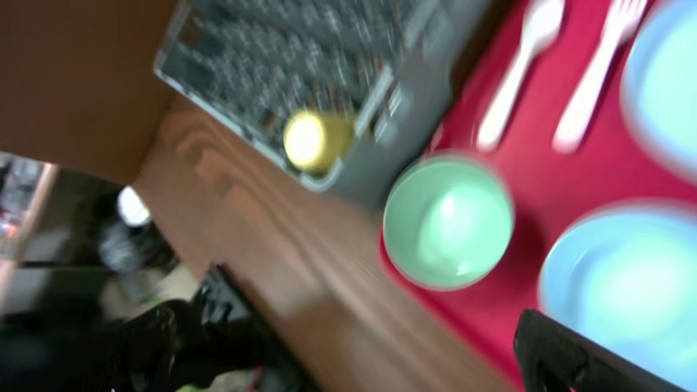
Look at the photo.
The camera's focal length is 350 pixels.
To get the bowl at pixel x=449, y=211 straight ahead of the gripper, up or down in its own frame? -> down
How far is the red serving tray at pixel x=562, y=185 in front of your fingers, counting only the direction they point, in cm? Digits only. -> 21.6
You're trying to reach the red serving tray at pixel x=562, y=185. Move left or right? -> right
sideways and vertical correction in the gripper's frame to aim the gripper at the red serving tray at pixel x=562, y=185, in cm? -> right: 19.1 and down: 5.0
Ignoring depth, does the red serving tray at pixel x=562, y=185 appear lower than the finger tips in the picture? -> no
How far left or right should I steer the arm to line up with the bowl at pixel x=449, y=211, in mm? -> right: 105
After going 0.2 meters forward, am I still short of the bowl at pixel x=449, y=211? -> yes
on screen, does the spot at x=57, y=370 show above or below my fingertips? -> below
